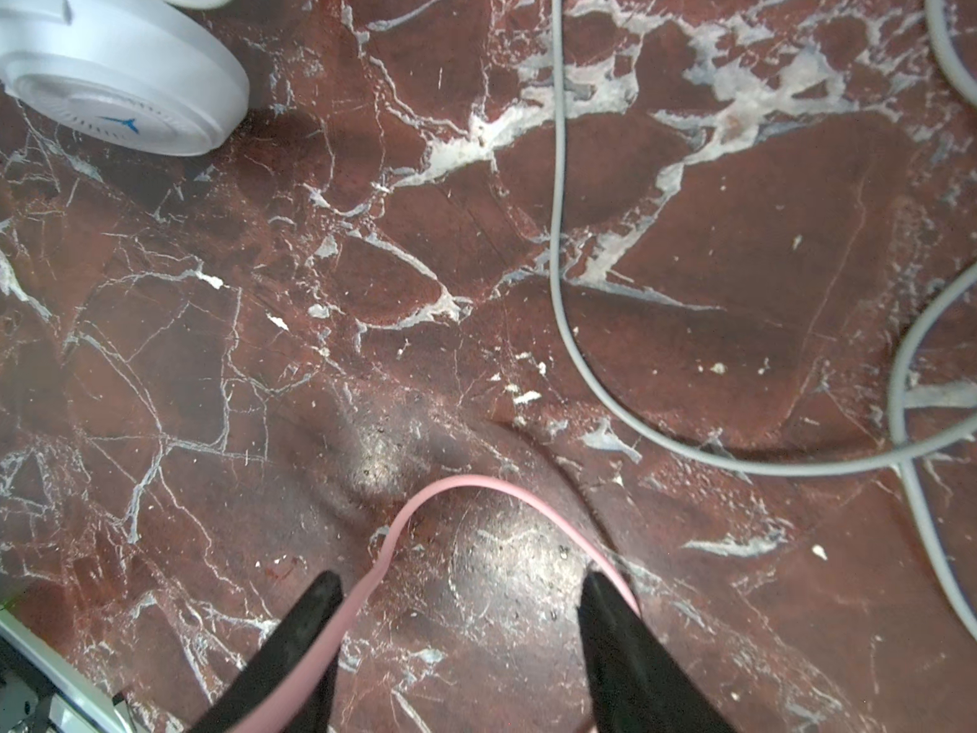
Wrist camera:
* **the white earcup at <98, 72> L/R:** left
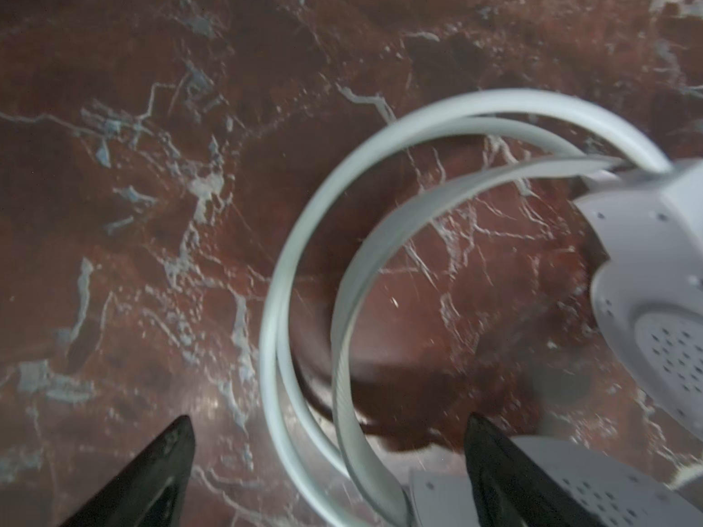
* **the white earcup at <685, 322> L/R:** right
